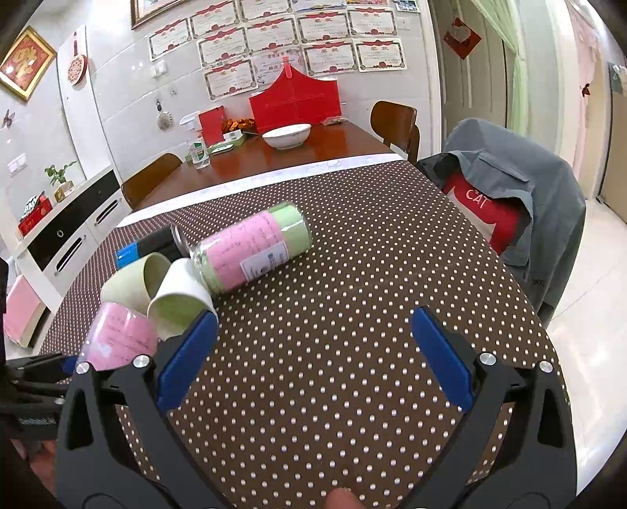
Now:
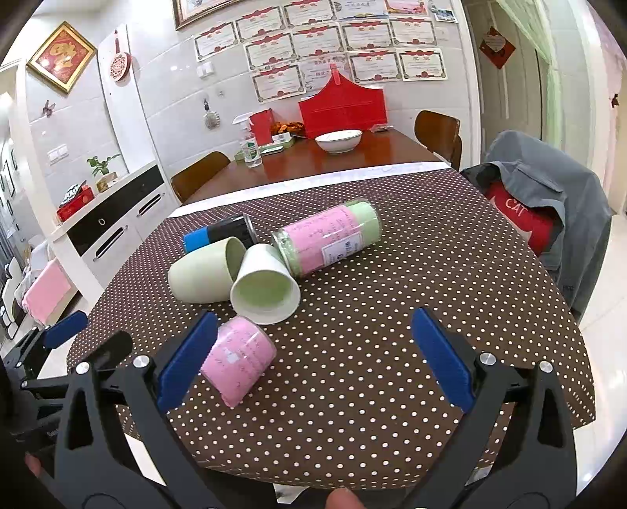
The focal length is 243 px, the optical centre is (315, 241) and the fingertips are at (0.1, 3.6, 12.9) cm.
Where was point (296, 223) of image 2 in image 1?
[215, 235]
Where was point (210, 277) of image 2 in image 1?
[132, 298]
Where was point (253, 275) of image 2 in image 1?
[165, 297]
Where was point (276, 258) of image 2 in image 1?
[193, 276]
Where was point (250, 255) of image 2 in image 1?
[167, 273]
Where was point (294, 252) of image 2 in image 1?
[211, 269]
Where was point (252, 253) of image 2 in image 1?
[170, 270]
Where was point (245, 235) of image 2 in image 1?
[172, 248]
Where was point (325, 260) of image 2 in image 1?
[246, 275]
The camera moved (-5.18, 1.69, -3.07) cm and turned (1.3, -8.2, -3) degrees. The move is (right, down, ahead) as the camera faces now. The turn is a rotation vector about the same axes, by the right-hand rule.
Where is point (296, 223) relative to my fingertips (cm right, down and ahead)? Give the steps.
Match in image 1: (215, 235)
Lens distortion: too large to triangulate
Depth by eye ≈ 29.8 cm
Right of the camera = (x − centre x) × depth ÷ focal length = (296 − 315) × 29.8 ÷ 243 = -2.3 cm
Down from the camera = (y − centre y) × depth ÷ focal length = (223 − 241) × 29.8 ÷ 243 = -2.2 cm
From the fingertips = (right, down, depth) − fingertips = (-2.3, -2.2, 29.8) − (0.1, 3.6, 12.9) = (-2.4, -5.8, 16.9) cm
Is that point where the fingertips would close? no
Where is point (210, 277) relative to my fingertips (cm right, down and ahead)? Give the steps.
Match in image 1: (132, 298)
Lens distortion: too large to triangulate
Depth by eye ≈ 26.5 cm
Right of the camera ≈ -12.4 cm
Down from the camera ≈ 4.2 cm
From the fingertips = (right, down, depth) − fingertips = (-12.4, 4.2, 26.5) − (0.1, 3.6, 12.9) = (-12.5, 0.6, 13.6) cm
Is that point where the fingertips would close? no
